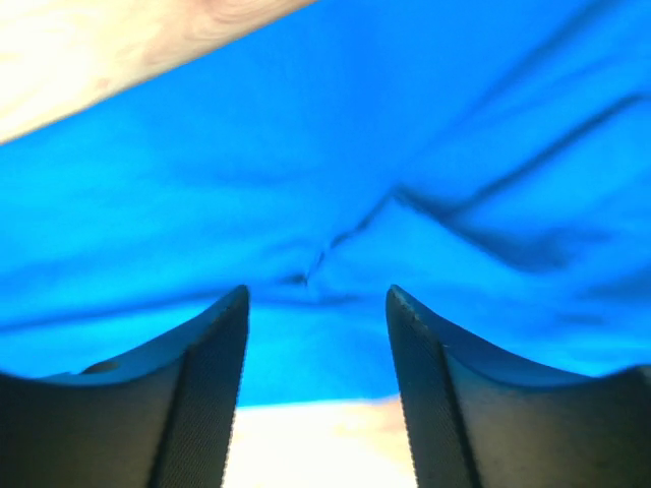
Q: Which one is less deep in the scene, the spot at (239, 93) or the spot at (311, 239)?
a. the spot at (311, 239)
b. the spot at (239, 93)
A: b. the spot at (239, 93)
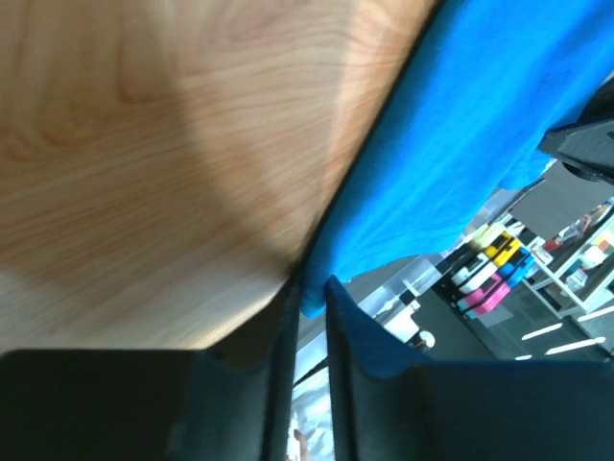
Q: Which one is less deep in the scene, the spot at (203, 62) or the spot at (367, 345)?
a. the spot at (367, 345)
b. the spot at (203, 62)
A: b. the spot at (203, 62)
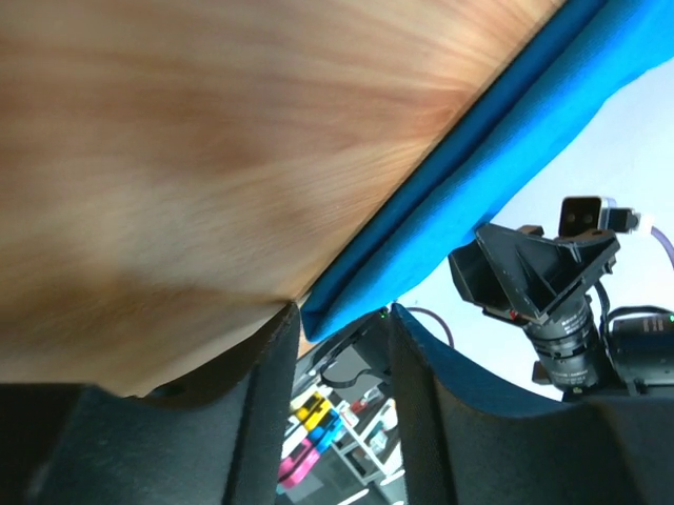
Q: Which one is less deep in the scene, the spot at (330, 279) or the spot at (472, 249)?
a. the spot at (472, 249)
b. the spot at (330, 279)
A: b. the spot at (330, 279)
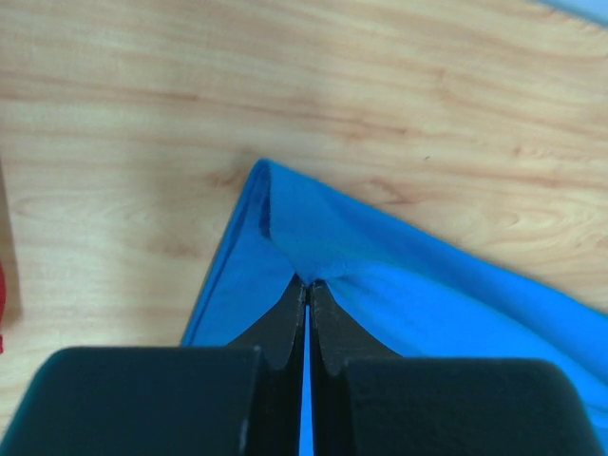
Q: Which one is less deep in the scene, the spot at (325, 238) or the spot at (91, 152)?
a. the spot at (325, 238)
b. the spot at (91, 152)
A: b. the spot at (91, 152)
